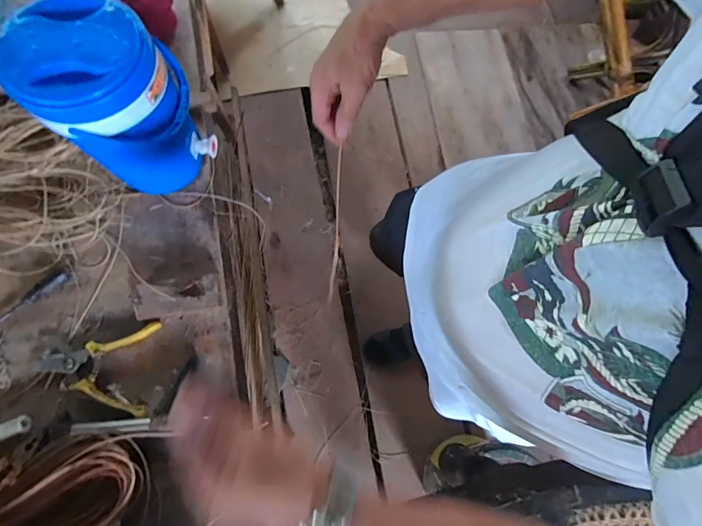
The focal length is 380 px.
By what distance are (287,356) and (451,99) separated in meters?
1.15

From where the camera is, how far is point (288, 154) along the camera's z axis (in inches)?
54.62

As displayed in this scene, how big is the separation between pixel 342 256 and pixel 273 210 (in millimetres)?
301

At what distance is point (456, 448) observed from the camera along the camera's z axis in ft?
2.77

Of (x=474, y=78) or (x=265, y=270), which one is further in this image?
(x=474, y=78)

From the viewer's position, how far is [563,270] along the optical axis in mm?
243

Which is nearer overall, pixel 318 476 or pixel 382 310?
pixel 318 476

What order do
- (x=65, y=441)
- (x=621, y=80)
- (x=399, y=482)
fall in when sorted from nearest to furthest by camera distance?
(x=65, y=441) < (x=621, y=80) < (x=399, y=482)

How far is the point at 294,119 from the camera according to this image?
4.727 feet

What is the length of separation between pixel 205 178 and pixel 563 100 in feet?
4.97

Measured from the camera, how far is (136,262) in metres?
0.64

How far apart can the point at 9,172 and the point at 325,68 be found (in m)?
0.59

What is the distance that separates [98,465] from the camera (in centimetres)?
51.3

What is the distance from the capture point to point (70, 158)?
25.31 inches

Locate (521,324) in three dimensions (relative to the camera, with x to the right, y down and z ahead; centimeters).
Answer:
(13.0, 4.7, 28.9)

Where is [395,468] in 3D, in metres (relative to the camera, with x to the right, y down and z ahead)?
(0.138, 0.633, 1.191)

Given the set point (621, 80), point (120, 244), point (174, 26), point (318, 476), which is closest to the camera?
point (318, 476)

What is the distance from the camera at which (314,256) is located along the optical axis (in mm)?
1342

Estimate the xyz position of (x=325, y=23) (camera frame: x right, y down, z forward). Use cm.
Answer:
(-10.7, -100.4, 155.4)

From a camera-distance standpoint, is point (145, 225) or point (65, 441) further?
point (145, 225)

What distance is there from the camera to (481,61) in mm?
1471

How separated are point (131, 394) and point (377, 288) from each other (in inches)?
35.64

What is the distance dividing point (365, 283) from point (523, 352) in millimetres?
1081
